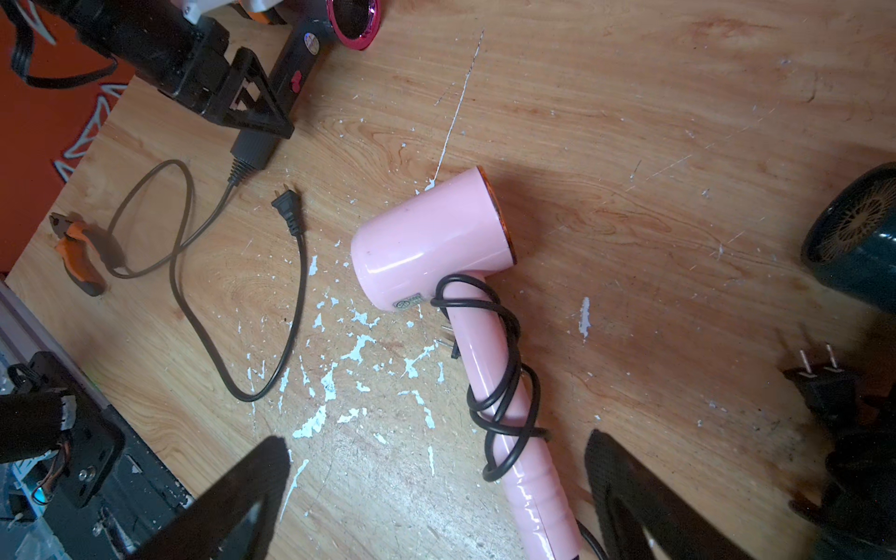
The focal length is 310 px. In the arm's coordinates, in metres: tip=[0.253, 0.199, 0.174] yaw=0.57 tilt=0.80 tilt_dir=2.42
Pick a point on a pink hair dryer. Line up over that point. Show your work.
Pink hair dryer: at (427, 249)
Spot straight below the gripper: (486, 413)
Error right in the picture ≈ -0.035 m
Error up in the picture ≈ 0.097 m
Picture right, in the arm's axes = (cos(yaw), sin(yaw)) = (cos(0.57), sin(0.57)) = (0.842, 0.540)
Picture up, in the arm's axes = (-sin(yaw), cos(yaw)) = (-0.540, 0.842)
Move = error right × picture right + error up × picture up = -0.035 × (0.842, 0.540) + 0.097 × (-0.540, 0.842) = (-0.082, 0.063) m
Target = tip + move = (0.253, 0.199) + (-0.082, 0.063) = (0.171, 0.262) m
Distance to move = √((-0.082)² + 0.063²) = 0.103 m
Lined up before moving (within 0.02 m)? 0.103 ≥ 0.02, so no
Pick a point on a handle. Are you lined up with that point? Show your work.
Handle: at (539, 506)
Spot straight below the gripper: (486, 413)
Error right in the picture ≈ 0.027 m
Error up in the picture ≈ -0.045 m
Picture right, in the arm's axes = (cos(yaw), sin(yaw)) = (cos(0.57), sin(0.57)) = (0.842, 0.540)
Picture up, in the arm's axes = (-sin(yaw), cos(yaw)) = (-0.540, 0.842)
Move = error right × picture right + error up × picture up = 0.027 × (0.842, 0.540) + (-0.045) × (-0.540, 0.842) = (0.047, -0.023) m
Target = tip + move = (0.253, 0.199) + (0.047, -0.023) = (0.300, 0.176) m
Distance to move = √(0.047² + (-0.023)²) = 0.052 m
Lined up (within 0.02 m)? 0.052 ≥ 0.02, so no
